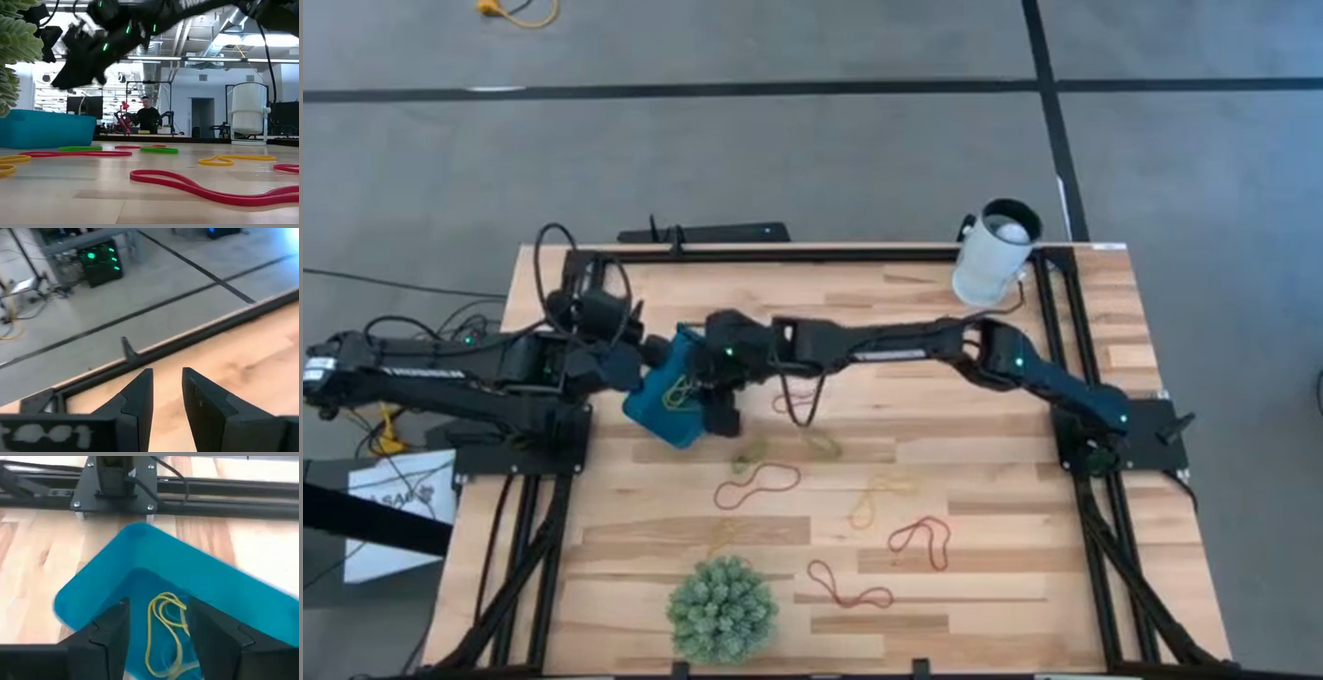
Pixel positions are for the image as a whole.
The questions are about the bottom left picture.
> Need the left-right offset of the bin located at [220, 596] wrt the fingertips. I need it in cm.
Right 7.5 cm.
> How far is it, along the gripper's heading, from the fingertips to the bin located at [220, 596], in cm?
9.8 cm.
